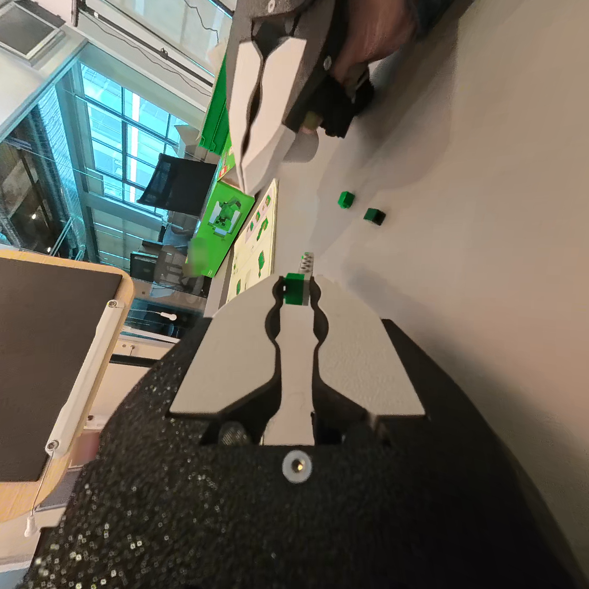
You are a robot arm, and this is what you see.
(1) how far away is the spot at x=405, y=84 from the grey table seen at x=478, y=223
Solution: 140 millimetres
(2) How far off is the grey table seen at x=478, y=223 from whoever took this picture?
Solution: 107 millimetres
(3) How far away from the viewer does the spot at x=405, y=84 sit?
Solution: 178 millimetres
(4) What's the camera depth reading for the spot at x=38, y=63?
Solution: 2633 millimetres
